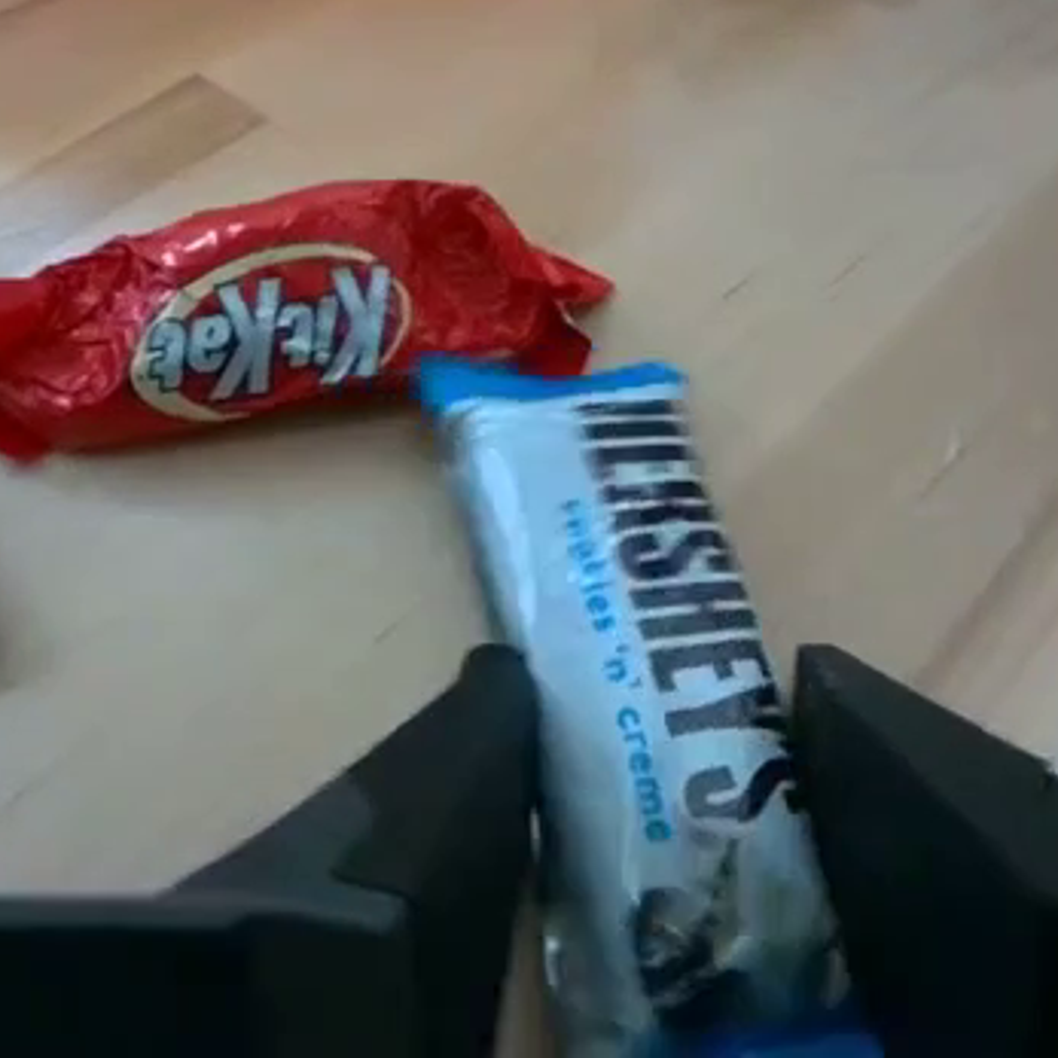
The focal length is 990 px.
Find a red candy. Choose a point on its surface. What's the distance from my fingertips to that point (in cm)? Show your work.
Where the fingertips would meet: at (667, 690), depth ≈ 11.0 cm
Red candy: at (245, 312), depth ≈ 12.4 cm
Ahead = object depth - fingertip depth = 12.4 - 11.0 = 1.4 cm
Right of the fingertips ≈ -5.2 cm
Down from the fingertips ≈ -4.5 cm
Distance = sqrt(ahead^2 + right^2 + down^2) = sqrt(1.4^2 + (-5.2)^2 + (-4.5)^2) = 7.0 cm
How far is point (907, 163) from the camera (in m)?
0.148
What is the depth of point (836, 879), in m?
0.092
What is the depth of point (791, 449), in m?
0.123
